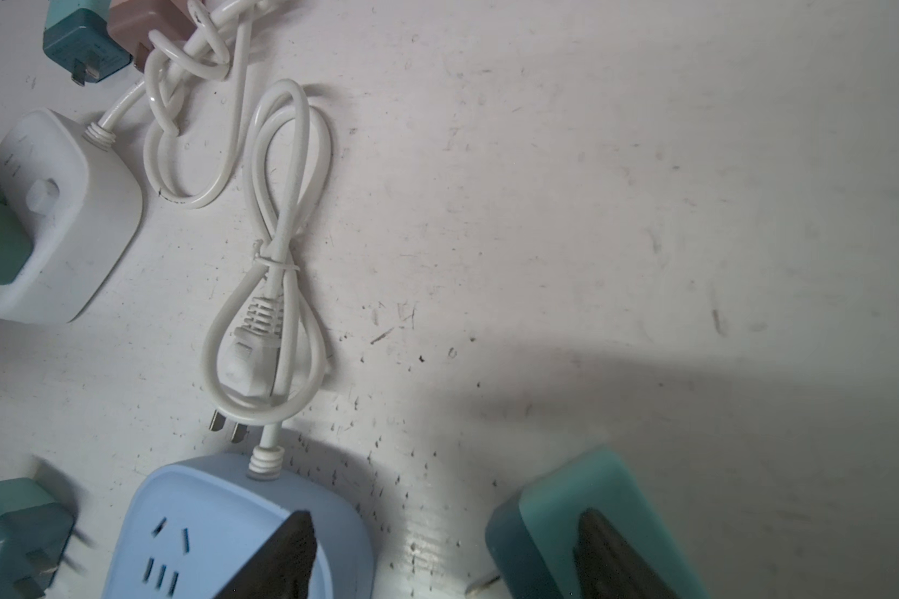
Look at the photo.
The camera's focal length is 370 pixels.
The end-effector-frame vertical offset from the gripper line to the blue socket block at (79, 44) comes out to one hundred twenty-eight millimetres up.
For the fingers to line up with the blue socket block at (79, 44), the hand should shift two hundred twenty millimetres left.
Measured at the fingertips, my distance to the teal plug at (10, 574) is two hundred twenty-two millimetres.
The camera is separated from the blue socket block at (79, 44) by two hundred twenty-three millimetres.
